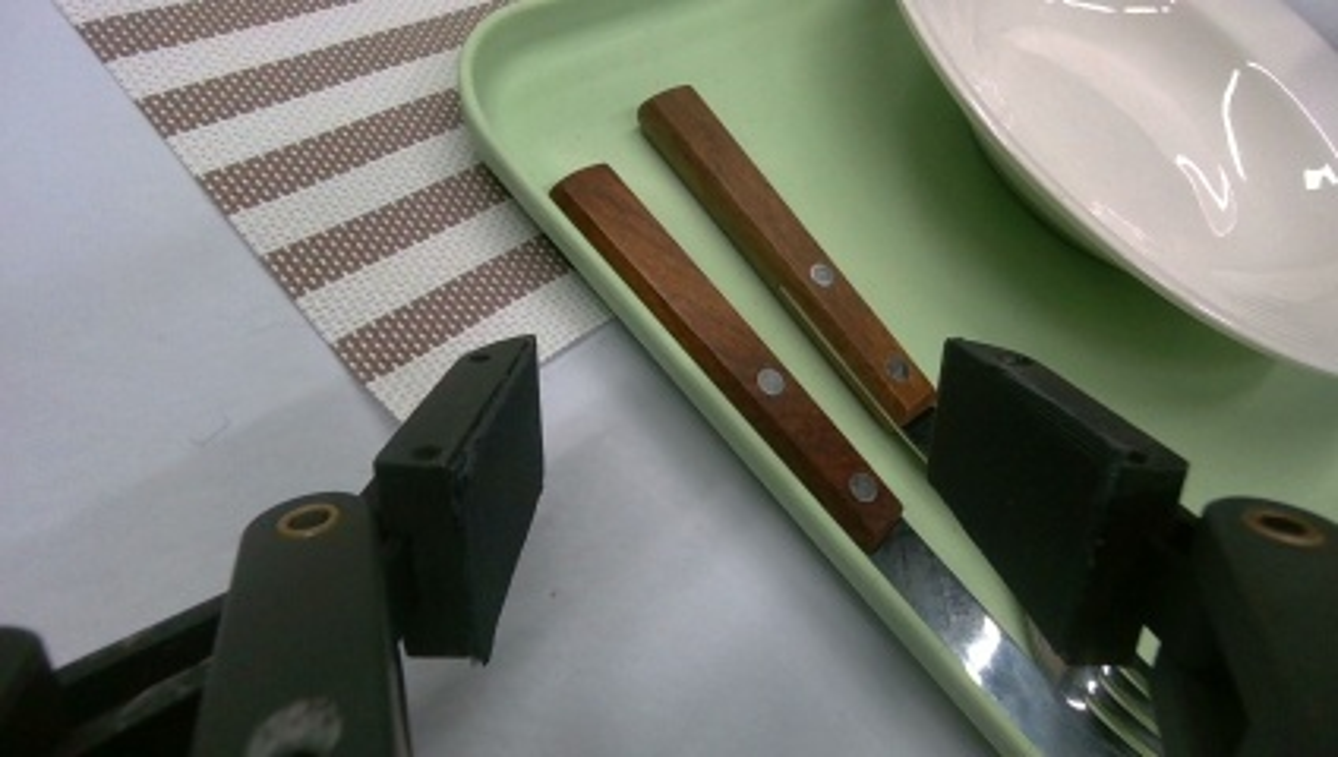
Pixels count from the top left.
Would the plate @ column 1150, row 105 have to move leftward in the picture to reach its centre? yes
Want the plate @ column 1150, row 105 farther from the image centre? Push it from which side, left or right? left
